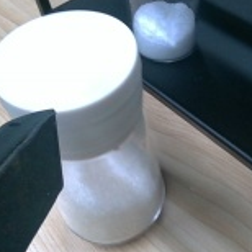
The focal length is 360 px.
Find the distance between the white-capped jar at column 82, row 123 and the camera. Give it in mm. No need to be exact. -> About 131 millimetres
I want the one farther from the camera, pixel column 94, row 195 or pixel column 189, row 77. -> Pixel column 189, row 77
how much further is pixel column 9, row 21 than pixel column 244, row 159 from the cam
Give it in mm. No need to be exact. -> About 137 millimetres
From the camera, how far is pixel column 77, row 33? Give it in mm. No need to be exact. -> About 146 millimetres
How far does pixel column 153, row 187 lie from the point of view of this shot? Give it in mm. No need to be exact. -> About 211 millimetres
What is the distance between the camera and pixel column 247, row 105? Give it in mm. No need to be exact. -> About 268 millimetres
